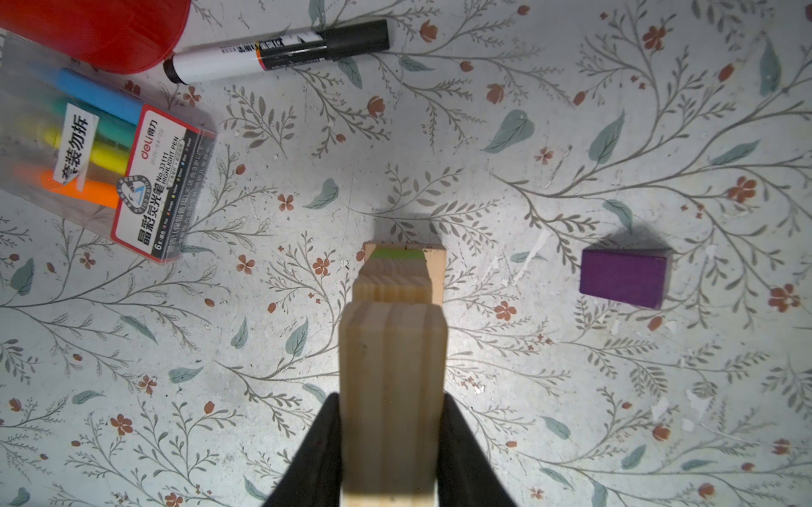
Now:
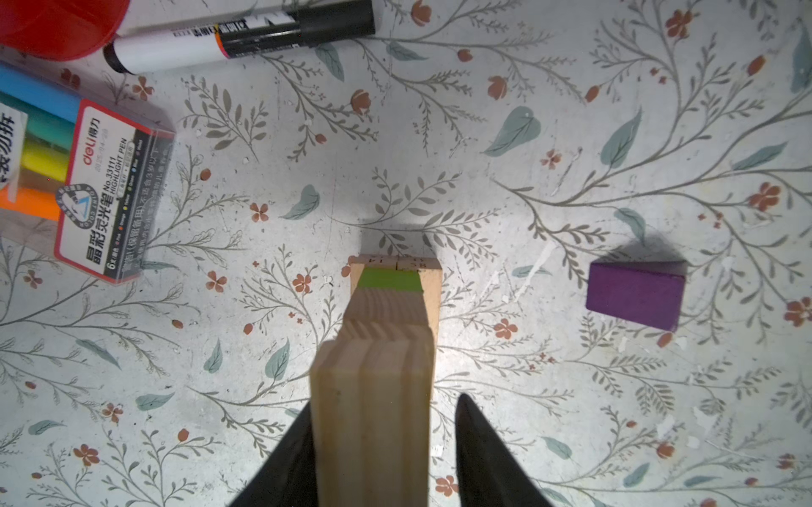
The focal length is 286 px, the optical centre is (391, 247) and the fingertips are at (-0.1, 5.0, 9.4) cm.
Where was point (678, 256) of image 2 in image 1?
[664, 244]
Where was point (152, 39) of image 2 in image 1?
[204, 54]
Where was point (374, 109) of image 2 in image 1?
[387, 113]
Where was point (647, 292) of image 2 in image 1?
[635, 274]
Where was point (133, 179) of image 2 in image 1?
[182, 172]
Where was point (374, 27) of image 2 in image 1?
[388, 44]
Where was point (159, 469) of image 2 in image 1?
[185, 440]
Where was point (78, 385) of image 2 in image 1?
[119, 358]
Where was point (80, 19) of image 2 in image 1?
[147, 39]
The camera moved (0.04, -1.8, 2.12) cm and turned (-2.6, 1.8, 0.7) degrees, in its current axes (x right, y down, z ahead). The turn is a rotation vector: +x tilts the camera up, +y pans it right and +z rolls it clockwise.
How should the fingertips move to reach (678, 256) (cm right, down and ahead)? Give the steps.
Same point in image 1: (664, 244)
Lens distortion: small
Corrected for the turn = (664, 244) rotated by (2.6, -1.8, -0.7) degrees = (648, 228)
Parallax in x = 648 − 678 = -30 px
Pixels from centre = 648 − 391 = 257 px
Depth = (focal length × move right − pixels from centre × move ahead) / parallax = (286 × 0.04 − 257 × 2.12) / (-30) = (11.44 − 544.84) / (-30) = -533.4 / (-30) = 17.8 cm
Right of the camera ≈ 18.0 cm
Down from the camera ≈ 0.5 cm
Offset = (right, down, depth) − fingertips = (18.0, 0.5, 17.8) − (-0.1, 5.0, 9.4) = (18.1, -4.5, 8.4) cm
If I closed now, would that point be between the fingertips? no
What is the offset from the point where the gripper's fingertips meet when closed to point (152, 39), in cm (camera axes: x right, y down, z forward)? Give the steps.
Same point in image 1: (204, 54)
Lens distortion: small
Corrected for the turn = (204, 54) rotated by (2.6, -1.8, -0.7) degrees = (182, 32)
Parallax in x = 182 − 152 = 30 px
Pixels from centre = 182 − 391 = -209 px
Depth = (focal length × move right − pixels from centre × move ahead) / parallax = (286 × 0.04 − (-209) × 2.12) / 30 = (11.44 − (-443.08)) / 30 = 454.52 / 30 = 15.2 cm
Right of the camera ≈ -12.7 cm
Down from the camera ≈ -10.5 cm
Offset = (right, down, depth) − fingertips = (-12.7, -10.5, 15.2) − (-0.1, 5.0, 9.4) = (-12.6, -15.5, 5.8) cm
If I closed now, would that point be between the fingertips? no
